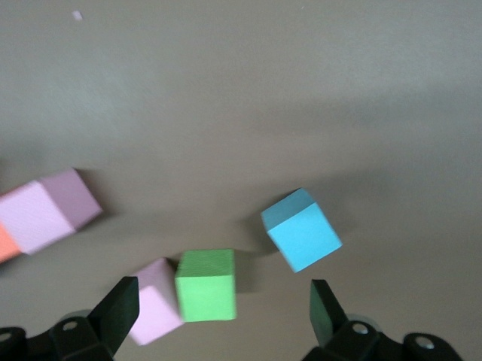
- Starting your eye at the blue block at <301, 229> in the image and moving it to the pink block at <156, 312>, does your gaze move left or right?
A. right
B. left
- B
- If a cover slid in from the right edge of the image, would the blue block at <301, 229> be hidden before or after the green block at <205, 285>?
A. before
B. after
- A
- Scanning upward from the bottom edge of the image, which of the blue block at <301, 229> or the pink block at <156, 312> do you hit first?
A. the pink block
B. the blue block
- A
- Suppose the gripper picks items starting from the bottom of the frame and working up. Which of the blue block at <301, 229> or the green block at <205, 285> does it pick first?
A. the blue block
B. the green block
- B
